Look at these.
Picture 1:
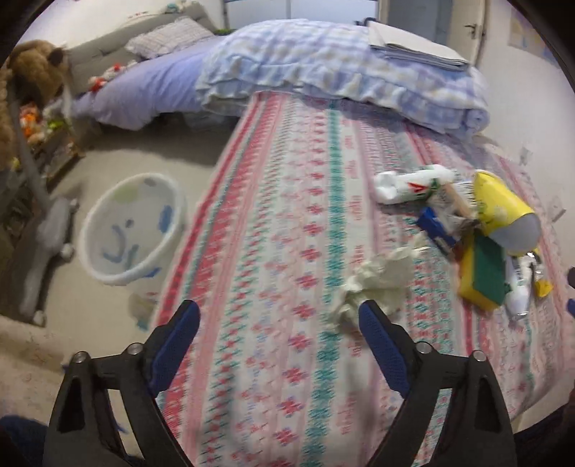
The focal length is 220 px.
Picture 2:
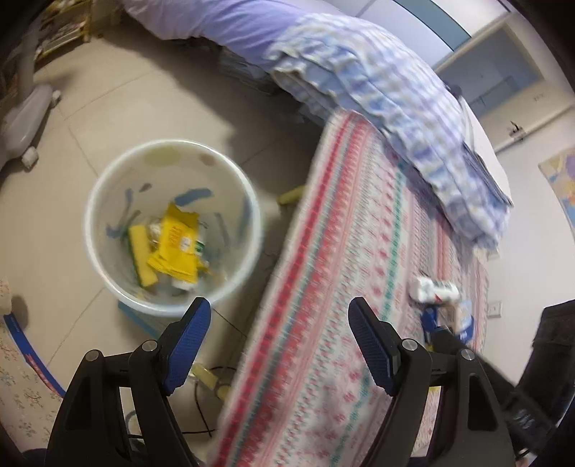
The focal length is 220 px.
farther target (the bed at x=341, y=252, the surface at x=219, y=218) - The surface at x=219, y=218.
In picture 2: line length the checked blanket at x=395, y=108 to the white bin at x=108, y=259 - 51.5 cm.
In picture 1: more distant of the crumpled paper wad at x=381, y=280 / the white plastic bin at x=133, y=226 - The white plastic bin.
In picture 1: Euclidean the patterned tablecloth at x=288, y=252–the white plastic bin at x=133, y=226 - 32.9 cm.
